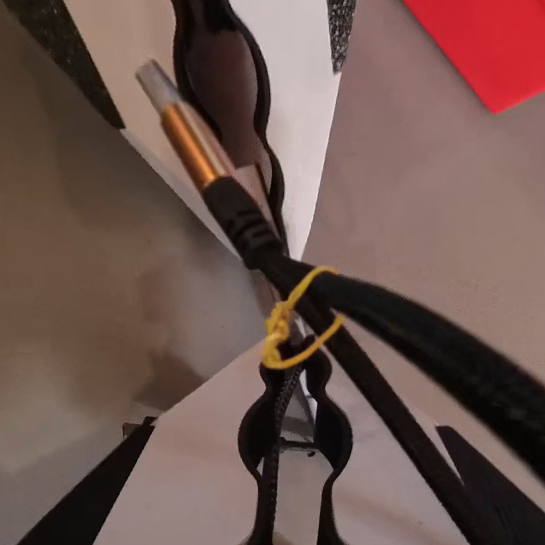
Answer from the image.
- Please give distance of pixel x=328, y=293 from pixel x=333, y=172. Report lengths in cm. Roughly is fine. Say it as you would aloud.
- fourteen centimetres
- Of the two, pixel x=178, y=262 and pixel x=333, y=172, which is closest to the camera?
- pixel x=178, y=262
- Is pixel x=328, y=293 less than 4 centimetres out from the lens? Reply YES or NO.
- NO
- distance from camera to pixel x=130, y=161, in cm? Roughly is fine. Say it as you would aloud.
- nineteen centimetres
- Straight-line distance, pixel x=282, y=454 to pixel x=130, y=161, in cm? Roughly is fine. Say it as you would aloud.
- thirteen centimetres
